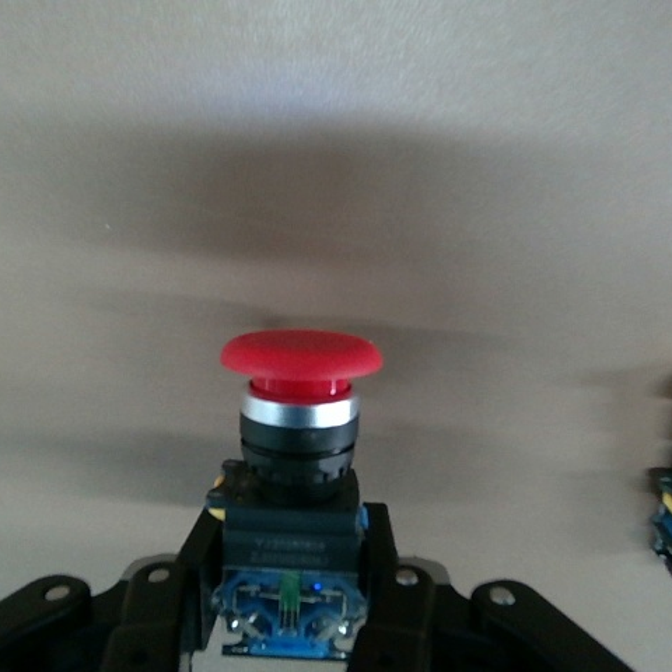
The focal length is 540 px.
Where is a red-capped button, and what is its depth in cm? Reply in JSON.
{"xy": [293, 364], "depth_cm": 12.2}
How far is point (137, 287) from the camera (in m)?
0.16
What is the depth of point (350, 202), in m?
0.15
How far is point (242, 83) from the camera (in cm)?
13.5
